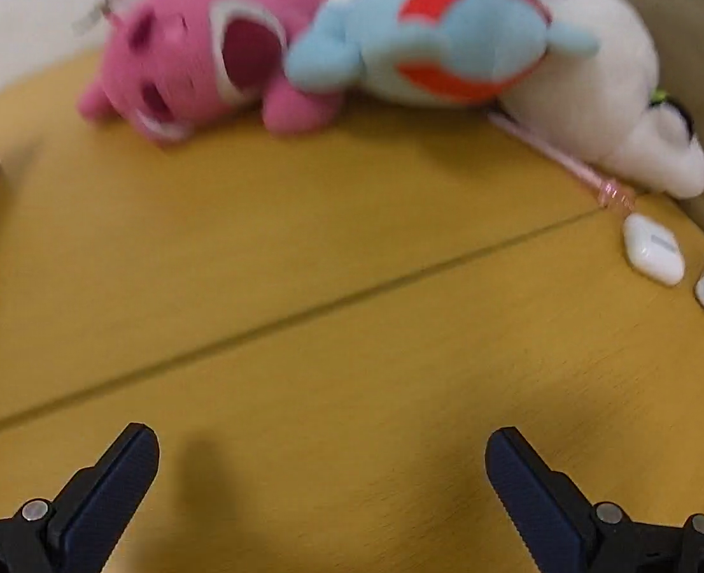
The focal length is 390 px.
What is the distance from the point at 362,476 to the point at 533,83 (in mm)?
257

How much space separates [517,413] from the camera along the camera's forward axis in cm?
13.4

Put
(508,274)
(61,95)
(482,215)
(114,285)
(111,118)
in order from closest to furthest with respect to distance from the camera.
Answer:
(114,285) → (508,274) → (482,215) → (111,118) → (61,95)

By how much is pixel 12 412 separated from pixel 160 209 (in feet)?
0.43

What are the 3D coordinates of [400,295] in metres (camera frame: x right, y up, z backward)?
(0.020, -0.004, -0.166)

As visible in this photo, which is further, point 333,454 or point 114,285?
point 114,285

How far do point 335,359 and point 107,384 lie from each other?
0.299ft

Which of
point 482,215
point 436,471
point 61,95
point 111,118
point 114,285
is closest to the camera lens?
point 436,471

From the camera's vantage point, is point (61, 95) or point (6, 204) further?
point (61, 95)

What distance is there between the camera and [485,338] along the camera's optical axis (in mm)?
155

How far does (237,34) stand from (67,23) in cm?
64.6

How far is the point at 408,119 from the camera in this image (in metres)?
0.28

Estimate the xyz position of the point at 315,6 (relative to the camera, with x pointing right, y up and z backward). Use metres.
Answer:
(-0.026, 0.239, -0.271)

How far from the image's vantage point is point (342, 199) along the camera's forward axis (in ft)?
0.67

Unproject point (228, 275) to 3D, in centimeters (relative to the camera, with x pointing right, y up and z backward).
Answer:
(-5.4, 0.5, -16.6)

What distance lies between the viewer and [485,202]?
215mm

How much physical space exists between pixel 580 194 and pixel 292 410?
23.7 centimetres

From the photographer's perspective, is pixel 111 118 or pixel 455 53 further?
pixel 111 118

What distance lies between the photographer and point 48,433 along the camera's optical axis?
0.11 metres

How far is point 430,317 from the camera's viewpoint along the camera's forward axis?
0.16 m

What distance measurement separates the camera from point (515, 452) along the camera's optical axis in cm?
9.1

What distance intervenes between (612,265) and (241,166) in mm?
228

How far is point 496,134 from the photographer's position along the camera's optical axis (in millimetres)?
276
